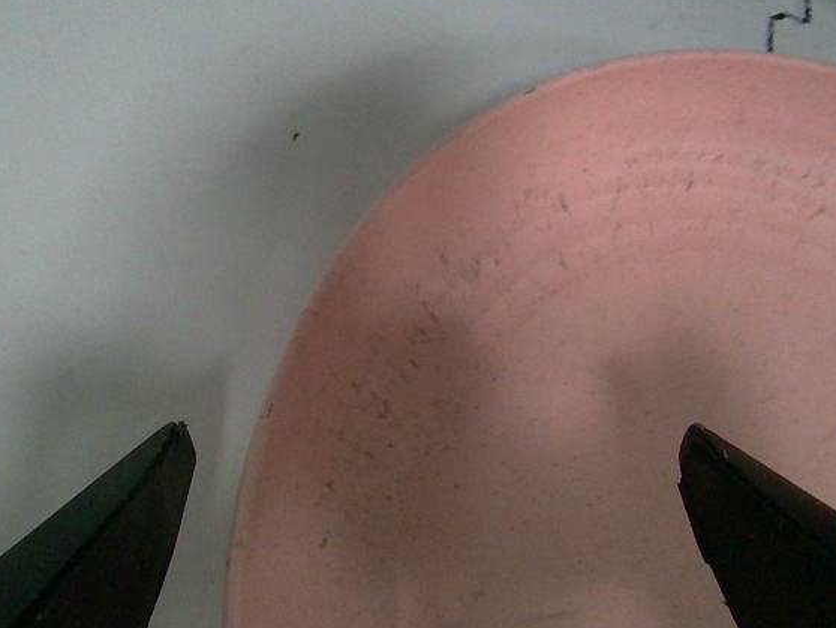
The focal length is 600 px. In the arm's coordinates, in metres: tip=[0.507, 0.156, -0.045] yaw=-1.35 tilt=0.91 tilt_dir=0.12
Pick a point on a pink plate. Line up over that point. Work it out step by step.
Pink plate: pixel (607, 270)
Where the gripper would land: (393, 448)
Gap right in the picture ≈ 0.052 m
Gap up in the picture ≈ 0.044 m
Picture right, in the arm's axes = (cos(yaw), sin(yaw)) = (cos(-1.35), sin(-1.35)) = (0.219, -0.976)
Picture up, in the arm's axes = (-sin(yaw), cos(yaw)) = (0.976, 0.219)
Move = gap right · picture right + gap up · picture up = 0.052 · (0.219, -0.976) + 0.044 · (0.976, 0.219) = (0.054, -0.041) m
Target = tip + move = (0.507, 0.156) + (0.054, -0.041) = (0.561, 0.115) m
Distance to move = √(0.054² + (-0.041)²) = 0.068 m
Lined up to begin with (within 0.02 m)? 0.068 ≥ 0.02, so no
